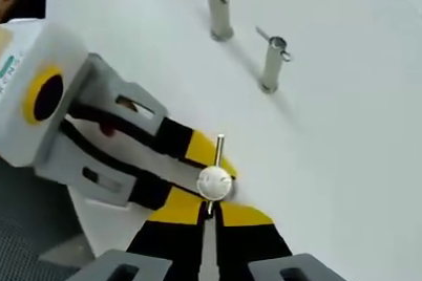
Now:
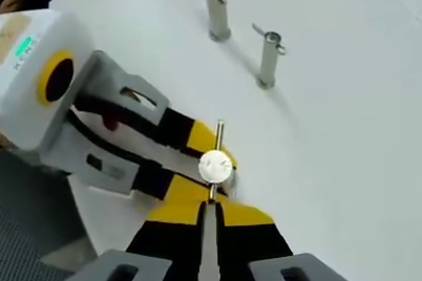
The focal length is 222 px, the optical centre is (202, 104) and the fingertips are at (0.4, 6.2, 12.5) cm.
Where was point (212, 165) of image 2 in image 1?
[211, 181]
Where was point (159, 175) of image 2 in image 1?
[156, 187]
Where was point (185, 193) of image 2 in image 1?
[184, 197]
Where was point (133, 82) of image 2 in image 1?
[130, 90]
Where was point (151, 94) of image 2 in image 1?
[148, 103]
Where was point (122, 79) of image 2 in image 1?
[118, 87]
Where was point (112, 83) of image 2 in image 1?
[108, 91]
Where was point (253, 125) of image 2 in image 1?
[254, 131]
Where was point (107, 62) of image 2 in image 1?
[102, 68]
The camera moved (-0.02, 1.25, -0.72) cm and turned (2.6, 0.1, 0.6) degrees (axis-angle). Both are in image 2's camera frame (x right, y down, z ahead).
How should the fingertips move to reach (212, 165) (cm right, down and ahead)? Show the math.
Same point in image 1: (211, 181)
Lens distortion: small
Corrected for the turn = (211, 181) rotated by (-2.6, -0.1, -0.6) degrees = (212, 192)
Disparity in y = 192 - 165 = 27 px
Pixels from centre = 192 - 104 = 88 px
Depth = (focal length * move down - pixels from centre * move ahead) / disparity = (222 * 1.25 - 88 * (-0.72)) / 27 = (277.5 - (-63.36)) / 27 = 340.86 / 27 = 12.6 cm
Right of the camera = (x - centre x) * depth / focal length = (212 - 202) * 12.6 / 222 = 0.6 cm
Down from the camera = (y - centre y) * depth / focal length = (165 - 104) * 12.6 / 222 = 3.5 cm
From the fingertips = (right, down, depth) - fingertips = (0.6, 3.5, 12.6) - (0.4, 6.2, 12.5) = (0.2, -2.7, 0.1) cm
Would closing now pinch that exact spot? no
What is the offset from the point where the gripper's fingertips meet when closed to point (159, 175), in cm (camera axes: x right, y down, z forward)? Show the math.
Same point in image 1: (156, 187)
Lens distortion: small
Corrected for the turn = (156, 187) rotated by (-2.6, -0.1, -0.6) degrees = (156, 199)
Disparity in y = 199 - 175 = 24 px
Pixels from centre = 199 - 104 = 95 px
Depth = (focal length * move down - pixels from centre * move ahead) / disparity = (222 * 1.25 - 95 * (-0.72)) / 24 = (277.5 - (-68.4)) / 24 = 345.9 / 24 = 14.4 cm
Right of the camera: about -2.9 cm
Down from the camera: about 4.9 cm
From the fingertips = (right, down, depth) - fingertips = (-2.9, 4.9, 14.4) - (0.4, 6.2, 12.5) = (-3.3, -1.3, 1.9) cm
Would closing now pinch that exact spot? no
